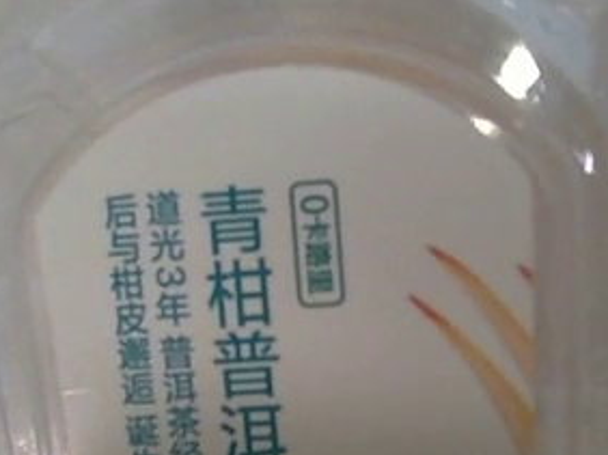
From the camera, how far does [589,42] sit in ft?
0.347

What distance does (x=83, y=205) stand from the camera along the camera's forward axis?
0.063 meters

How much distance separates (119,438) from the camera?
63mm

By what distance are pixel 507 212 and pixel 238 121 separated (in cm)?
2.0

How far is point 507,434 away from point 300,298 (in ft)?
0.059

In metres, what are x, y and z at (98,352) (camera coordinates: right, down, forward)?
(-0.015, 0.009, 0.063)

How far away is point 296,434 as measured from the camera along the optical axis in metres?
0.061

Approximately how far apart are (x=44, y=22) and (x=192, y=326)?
0.070 meters

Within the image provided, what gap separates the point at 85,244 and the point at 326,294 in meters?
0.018

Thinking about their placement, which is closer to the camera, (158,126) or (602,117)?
(158,126)

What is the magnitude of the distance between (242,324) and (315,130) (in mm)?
15

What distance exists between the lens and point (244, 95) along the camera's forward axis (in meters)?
0.061

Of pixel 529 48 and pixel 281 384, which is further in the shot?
pixel 529 48

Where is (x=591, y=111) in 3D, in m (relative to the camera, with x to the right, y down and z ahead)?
(0.036, -0.015, 0.106)

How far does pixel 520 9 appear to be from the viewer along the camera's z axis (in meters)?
0.107

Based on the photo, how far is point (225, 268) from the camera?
0.201 feet

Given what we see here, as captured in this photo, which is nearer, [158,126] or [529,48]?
[158,126]

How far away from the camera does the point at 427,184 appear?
2.34 inches

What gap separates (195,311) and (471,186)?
0.071 feet

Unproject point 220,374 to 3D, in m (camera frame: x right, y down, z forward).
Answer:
(-0.006, 0.011, 0.061)

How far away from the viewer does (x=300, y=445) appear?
0.200 feet
